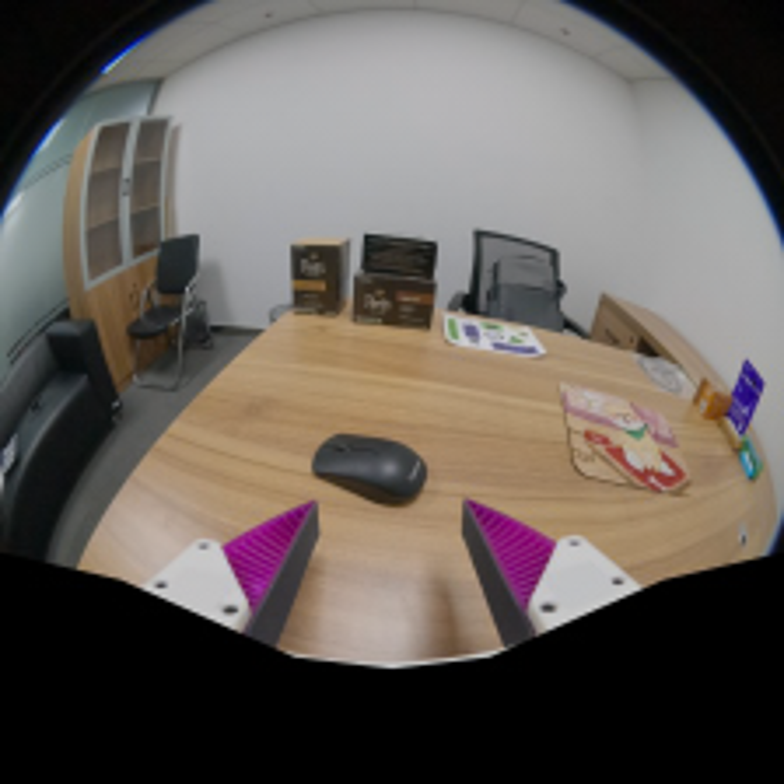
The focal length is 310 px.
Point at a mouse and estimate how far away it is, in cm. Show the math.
Location: (376, 470)
Edges: (359, 490), (381, 439)
Size in pixels = sqrt((381 - 359)**2 + (490 - 439)**2) = 56 px
True size ~ 5.2 cm
Depth = focal length * true size / size in pixels = 310 * 5.2 / 56 = 28.8 cm
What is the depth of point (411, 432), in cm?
34.5
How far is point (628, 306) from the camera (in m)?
1.093
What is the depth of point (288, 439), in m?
0.318
